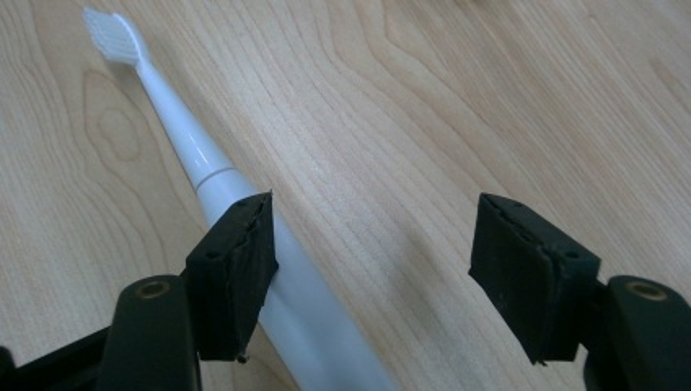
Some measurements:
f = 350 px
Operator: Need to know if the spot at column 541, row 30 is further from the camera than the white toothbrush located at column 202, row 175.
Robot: yes
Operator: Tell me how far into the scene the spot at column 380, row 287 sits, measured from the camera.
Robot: about 13.4 centimetres
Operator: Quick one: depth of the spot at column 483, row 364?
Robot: about 12.9 centimetres
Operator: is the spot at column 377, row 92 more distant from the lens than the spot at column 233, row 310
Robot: yes
